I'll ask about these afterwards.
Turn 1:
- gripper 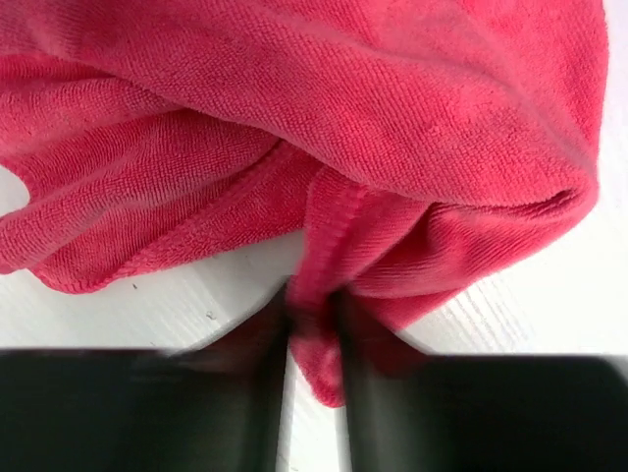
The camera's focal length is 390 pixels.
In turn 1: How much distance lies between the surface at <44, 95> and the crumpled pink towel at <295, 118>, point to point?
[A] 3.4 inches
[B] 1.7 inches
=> [A]
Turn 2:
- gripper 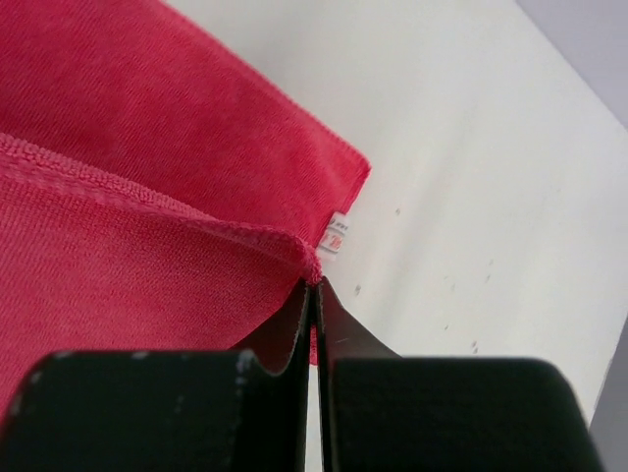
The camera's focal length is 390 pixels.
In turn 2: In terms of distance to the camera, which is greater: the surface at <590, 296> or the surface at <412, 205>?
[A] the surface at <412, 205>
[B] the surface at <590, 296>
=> [B]
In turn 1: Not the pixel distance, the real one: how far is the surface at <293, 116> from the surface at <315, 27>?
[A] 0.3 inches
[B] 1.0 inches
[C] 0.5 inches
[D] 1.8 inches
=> [B]
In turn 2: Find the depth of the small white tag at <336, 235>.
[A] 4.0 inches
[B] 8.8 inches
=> [B]
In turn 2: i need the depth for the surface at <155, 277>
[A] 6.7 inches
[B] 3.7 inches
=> [A]
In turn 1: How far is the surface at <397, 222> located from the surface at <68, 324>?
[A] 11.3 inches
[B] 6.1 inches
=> [B]
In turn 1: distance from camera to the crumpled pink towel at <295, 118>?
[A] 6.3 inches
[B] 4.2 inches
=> [B]
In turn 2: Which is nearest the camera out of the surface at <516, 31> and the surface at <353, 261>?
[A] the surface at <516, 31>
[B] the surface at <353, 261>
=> [B]
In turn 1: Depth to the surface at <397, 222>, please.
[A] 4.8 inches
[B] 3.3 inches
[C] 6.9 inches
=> [A]
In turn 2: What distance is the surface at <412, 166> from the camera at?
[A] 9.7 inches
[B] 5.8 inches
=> [A]
